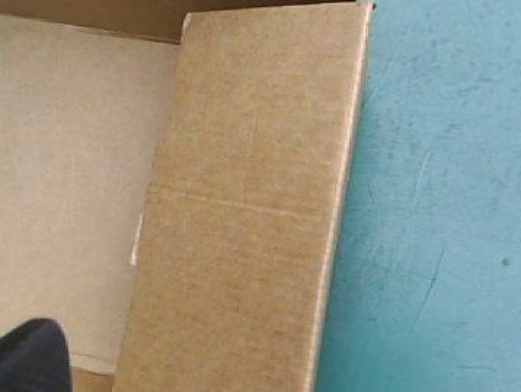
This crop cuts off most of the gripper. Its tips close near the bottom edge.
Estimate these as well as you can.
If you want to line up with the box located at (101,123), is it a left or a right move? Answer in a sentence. For alignment with the box located at (101,123), the direction of travel is left.
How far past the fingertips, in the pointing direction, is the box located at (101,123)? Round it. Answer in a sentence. The gripper's remaining advance to be level with the box located at (101,123) is 0.28 meters.
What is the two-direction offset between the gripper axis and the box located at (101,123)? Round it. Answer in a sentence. The alignment correction needed for the box located at (101,123) in the gripper's frame is 0.11 meters left and 0.03 meters down.
